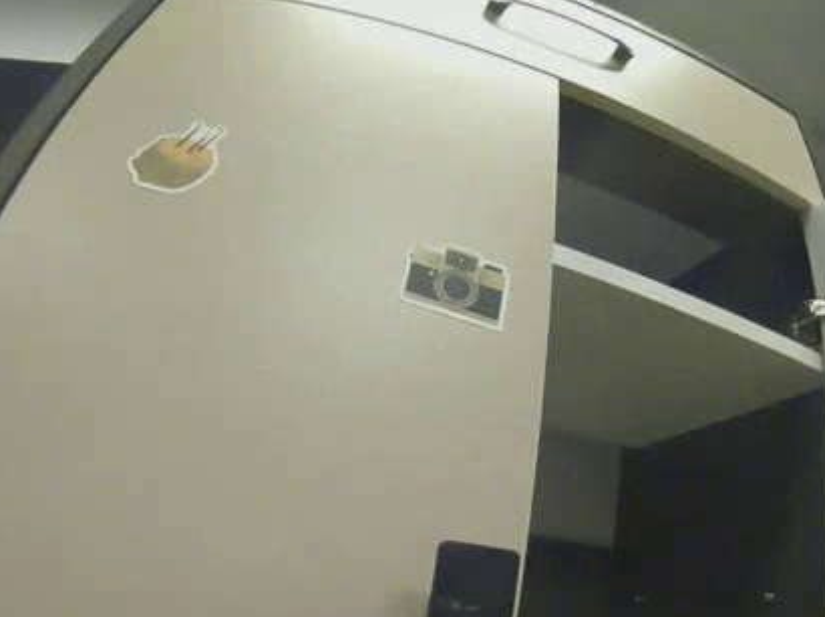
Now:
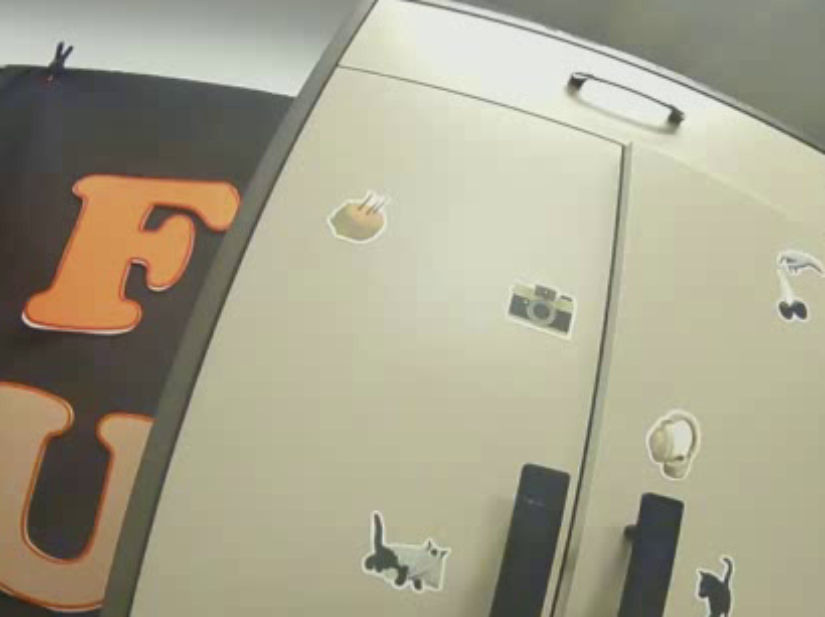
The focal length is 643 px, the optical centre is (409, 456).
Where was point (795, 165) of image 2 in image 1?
[761, 119]
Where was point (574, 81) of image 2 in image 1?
[495, 5]
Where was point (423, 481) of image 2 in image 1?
[272, 564]
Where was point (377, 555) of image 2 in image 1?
out of view
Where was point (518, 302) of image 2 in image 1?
[420, 274]
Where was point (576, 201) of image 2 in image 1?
[498, 139]
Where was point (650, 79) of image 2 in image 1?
[592, 15]
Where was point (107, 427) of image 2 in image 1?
out of view
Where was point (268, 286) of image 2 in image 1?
[35, 247]
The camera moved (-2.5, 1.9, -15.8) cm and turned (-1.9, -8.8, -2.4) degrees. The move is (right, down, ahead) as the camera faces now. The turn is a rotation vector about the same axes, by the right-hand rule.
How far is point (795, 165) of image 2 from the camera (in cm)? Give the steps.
Same point in image 1: (761, 119)
Lens distortion: too large to triangulate
Depth ≈ 52.2 cm
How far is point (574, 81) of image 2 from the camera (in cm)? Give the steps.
Same point in image 1: (495, 5)
Lens distortion: too large to triangulate
Depth ≈ 48.9 cm
